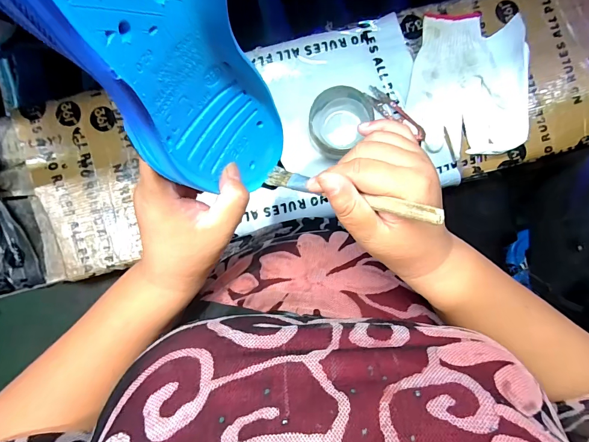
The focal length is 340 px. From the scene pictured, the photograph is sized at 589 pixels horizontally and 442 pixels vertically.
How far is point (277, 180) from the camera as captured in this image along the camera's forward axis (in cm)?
29.2

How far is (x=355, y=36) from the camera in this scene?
0.472 metres

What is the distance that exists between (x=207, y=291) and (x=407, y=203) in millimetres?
222

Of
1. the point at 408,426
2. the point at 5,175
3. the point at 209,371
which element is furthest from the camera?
the point at 5,175

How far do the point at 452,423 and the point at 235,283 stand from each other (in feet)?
0.709

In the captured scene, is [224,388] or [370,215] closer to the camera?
[224,388]

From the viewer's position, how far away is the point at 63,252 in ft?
1.615

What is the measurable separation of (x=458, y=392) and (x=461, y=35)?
0.473 m

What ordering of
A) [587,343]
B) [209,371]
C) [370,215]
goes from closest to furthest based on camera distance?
1. [209,371]
2. [370,215]
3. [587,343]

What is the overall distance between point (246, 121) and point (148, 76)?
0.309ft

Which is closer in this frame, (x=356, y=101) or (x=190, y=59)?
(x=190, y=59)

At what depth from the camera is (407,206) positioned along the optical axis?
0.208m

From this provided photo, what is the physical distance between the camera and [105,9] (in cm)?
13.8

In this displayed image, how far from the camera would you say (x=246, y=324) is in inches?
8.74

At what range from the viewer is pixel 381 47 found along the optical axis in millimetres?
471

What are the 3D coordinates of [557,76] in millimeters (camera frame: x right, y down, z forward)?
(376, -206, 460)

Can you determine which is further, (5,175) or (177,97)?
(5,175)

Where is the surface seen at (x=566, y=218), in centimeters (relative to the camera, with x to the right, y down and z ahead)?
(48.3, -0.5, 57.1)

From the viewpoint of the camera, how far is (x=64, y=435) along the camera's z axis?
10.23 inches

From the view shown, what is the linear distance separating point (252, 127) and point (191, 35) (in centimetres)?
9.3

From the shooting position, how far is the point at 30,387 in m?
0.282

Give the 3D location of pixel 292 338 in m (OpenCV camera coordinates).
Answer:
(-0.001, 0.073, 0.213)

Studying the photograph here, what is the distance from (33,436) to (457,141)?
534mm
